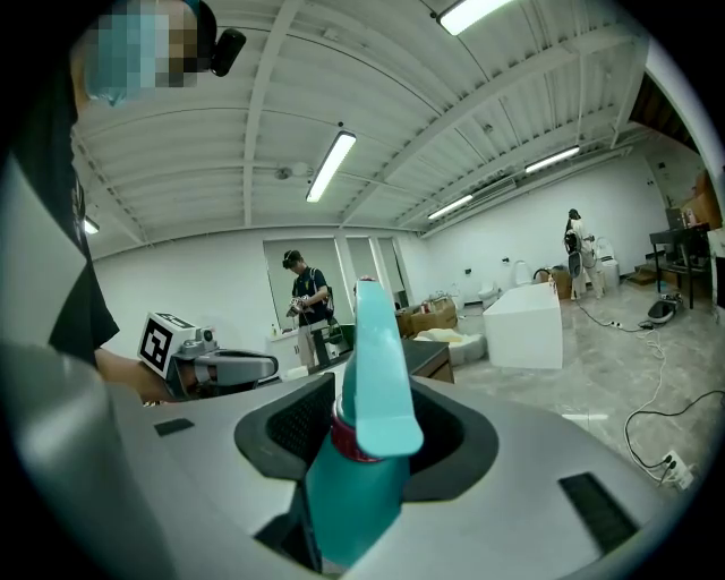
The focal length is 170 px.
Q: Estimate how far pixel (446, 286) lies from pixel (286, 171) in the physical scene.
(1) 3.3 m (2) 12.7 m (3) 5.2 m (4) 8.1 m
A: 3
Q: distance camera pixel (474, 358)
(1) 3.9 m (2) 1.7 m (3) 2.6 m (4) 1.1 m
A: 2
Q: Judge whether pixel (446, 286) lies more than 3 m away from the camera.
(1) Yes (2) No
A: 1
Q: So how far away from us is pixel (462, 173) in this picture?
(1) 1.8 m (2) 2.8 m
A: 2
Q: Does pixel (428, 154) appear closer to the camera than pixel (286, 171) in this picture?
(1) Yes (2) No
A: 2
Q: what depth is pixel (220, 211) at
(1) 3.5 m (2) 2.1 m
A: 2
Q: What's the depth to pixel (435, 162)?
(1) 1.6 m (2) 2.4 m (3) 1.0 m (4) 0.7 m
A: 2
